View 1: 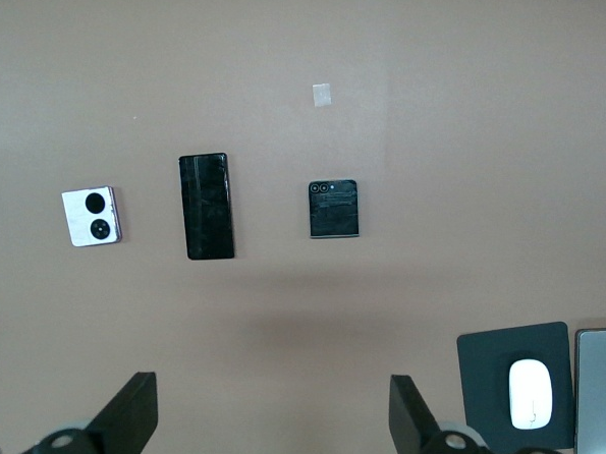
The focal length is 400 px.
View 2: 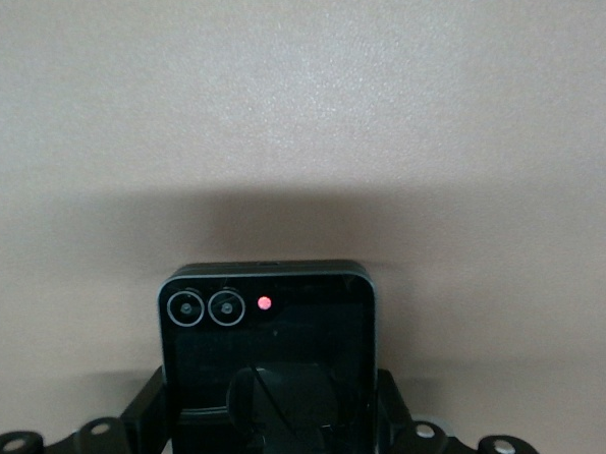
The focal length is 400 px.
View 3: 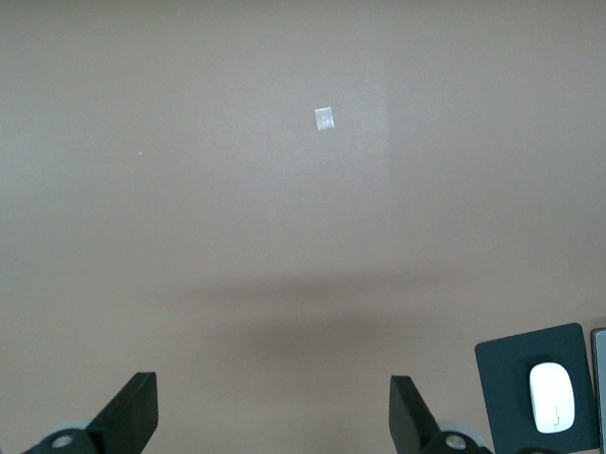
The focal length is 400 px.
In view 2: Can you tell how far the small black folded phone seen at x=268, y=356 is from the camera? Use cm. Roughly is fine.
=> 13
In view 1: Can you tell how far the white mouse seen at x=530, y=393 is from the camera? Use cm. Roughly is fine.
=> 58
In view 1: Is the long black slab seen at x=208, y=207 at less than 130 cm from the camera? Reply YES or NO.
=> YES
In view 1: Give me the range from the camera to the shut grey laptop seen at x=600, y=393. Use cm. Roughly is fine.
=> 58
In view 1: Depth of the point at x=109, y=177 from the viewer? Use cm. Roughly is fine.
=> 60
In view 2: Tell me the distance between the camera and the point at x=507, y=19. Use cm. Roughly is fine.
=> 12
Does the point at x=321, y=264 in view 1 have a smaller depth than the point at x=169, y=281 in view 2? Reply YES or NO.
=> NO
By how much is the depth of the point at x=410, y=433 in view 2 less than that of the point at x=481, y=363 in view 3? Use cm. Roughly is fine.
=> 49
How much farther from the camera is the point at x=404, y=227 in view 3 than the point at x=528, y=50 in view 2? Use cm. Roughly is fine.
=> 46
